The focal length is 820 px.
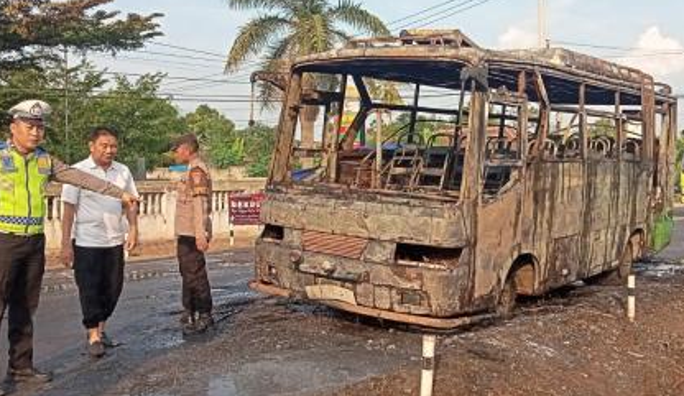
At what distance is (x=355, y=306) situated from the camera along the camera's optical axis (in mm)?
7603

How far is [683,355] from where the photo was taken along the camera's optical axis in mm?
8730

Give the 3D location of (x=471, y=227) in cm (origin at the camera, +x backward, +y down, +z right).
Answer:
(-729, 26, 114)

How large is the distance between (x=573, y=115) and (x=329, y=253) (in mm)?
3517

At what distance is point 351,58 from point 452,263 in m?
2.37

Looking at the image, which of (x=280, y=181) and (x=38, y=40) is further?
(x=38, y=40)

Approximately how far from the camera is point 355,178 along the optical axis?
915 cm

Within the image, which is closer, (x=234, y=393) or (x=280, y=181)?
(x=234, y=393)

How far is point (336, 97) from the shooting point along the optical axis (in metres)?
9.23

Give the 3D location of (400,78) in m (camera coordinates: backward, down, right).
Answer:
(-9.42, -1.37, 0.67)

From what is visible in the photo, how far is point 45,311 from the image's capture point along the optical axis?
30.8 ft

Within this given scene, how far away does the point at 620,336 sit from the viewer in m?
8.53

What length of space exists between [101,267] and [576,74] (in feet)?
18.3

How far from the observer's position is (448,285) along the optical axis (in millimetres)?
7155

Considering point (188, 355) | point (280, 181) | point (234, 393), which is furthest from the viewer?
point (280, 181)

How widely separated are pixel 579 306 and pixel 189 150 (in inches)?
189

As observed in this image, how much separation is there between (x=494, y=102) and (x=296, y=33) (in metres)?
18.9

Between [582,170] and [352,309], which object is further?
[582,170]

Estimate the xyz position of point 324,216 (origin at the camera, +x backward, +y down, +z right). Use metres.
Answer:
(-7.72, 0.17, -0.16)

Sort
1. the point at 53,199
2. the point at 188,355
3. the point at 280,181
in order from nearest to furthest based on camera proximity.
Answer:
the point at 188,355 < the point at 280,181 < the point at 53,199

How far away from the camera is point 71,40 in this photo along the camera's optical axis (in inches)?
726

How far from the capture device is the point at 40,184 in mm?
5756

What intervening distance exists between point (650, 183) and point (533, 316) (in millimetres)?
4347
